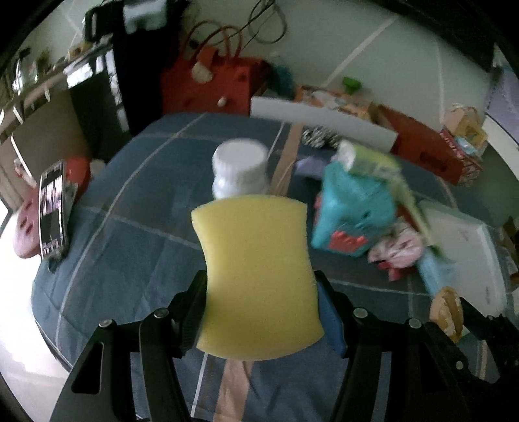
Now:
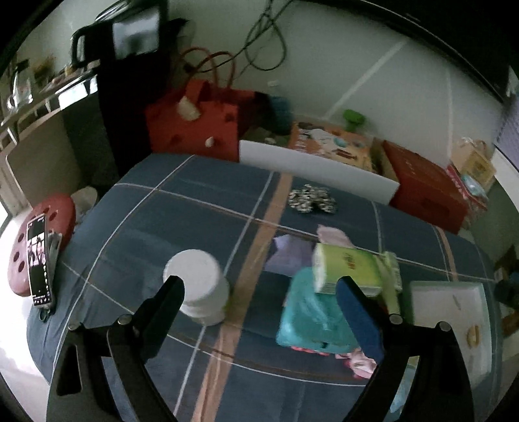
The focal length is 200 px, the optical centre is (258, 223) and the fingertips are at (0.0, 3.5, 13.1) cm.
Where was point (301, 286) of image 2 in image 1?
[334, 170]
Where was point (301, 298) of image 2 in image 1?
[336, 178]
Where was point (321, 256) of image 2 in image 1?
[346, 145]
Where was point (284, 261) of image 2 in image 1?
[310, 170]
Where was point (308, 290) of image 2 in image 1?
[341, 172]
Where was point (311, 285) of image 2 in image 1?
[342, 169]
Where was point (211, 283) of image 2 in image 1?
[260, 157]
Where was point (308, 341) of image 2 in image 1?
[351, 207]
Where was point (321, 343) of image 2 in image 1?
[361, 212]
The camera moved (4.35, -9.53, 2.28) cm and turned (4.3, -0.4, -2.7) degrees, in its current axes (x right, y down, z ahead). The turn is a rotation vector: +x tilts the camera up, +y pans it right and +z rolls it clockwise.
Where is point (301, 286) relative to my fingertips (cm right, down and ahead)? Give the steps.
Match in image 1: (334, 170)
Lens distortion: too large to triangulate
Estimated depth ~ 17.5 cm
Right of the camera ~ 4.0 cm
Down from the camera ~ 5.8 cm
Offset = (right, down, depth) - fingertips = (4.0, 5.8, 17.5) - (0.0, 3.5, 13.1) = (4.0, 2.3, 4.4) cm
Is that point where the fingertips would close? no
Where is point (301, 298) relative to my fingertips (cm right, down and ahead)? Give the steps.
Match in image 1: (336, 178)
Lens distortion: too large to triangulate
Estimated depth ~ 16.7 cm
Right of the camera ~ 3.8 cm
Down from the camera ~ 6.6 cm
Offset = (right, down, depth) - fingertips = (3.8, 6.6, 16.7) - (0.0, 3.5, 13.1) = (3.8, 3.1, 3.6) cm
Is that point where the fingertips would close? no
